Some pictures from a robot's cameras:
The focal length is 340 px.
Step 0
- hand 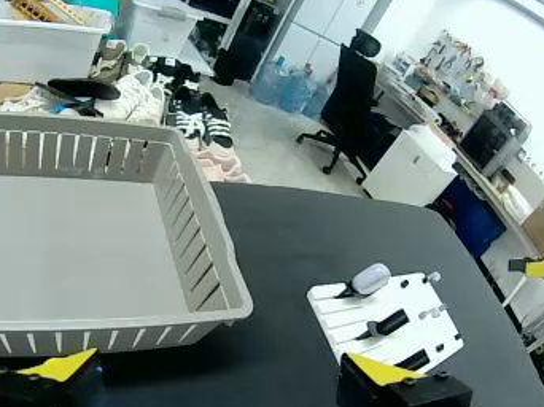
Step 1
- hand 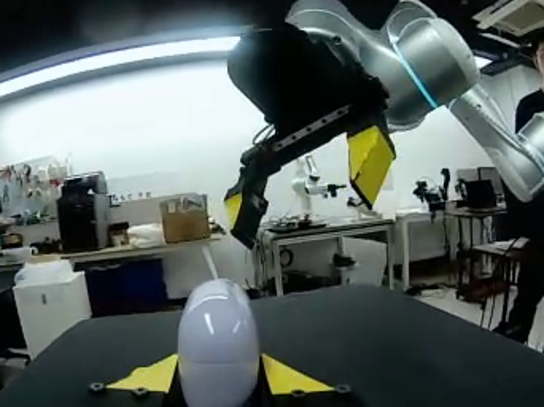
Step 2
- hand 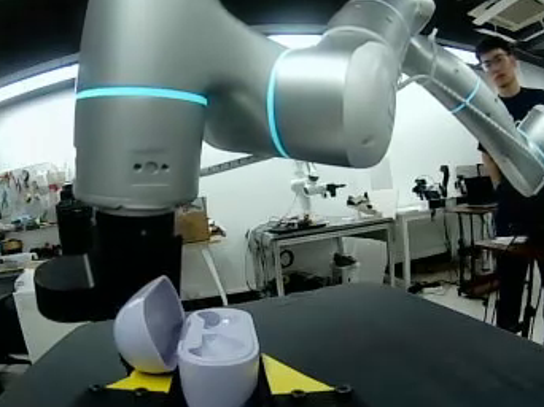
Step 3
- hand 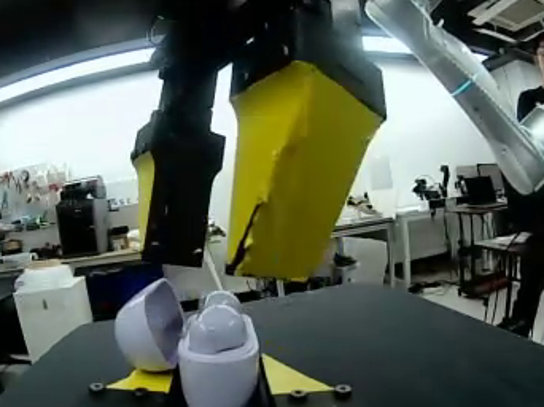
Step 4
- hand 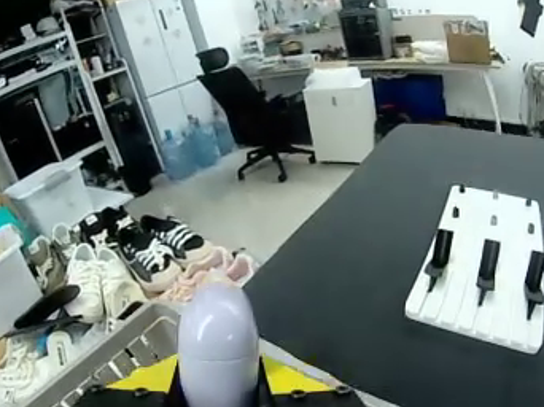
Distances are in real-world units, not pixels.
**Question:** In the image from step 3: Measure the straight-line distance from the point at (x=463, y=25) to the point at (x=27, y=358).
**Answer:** About 5.39 metres.

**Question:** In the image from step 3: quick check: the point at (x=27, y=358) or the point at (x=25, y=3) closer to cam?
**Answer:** It looks like the point at (x=27, y=358) is nearer.

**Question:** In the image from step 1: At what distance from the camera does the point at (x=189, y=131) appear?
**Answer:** I'd say 3.06 metres.

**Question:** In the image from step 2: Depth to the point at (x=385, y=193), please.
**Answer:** About 2.71 metres.

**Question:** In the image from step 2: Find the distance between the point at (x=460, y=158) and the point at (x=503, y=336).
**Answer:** I'd say 3.80 metres.

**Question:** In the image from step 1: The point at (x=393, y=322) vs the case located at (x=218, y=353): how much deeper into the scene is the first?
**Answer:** It's 0.42 metres deeper.

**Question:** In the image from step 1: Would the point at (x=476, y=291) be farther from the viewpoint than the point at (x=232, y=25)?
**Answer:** No

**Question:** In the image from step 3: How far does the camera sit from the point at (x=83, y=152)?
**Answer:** Maybe 2.88 metres.

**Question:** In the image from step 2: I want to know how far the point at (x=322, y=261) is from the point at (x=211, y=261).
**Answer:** 1.17 metres

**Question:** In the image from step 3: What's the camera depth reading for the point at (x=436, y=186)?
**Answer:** It's 2.92 metres away.

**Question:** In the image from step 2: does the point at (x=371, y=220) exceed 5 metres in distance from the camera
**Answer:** No

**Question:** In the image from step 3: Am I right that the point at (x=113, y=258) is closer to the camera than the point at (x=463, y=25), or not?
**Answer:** Yes

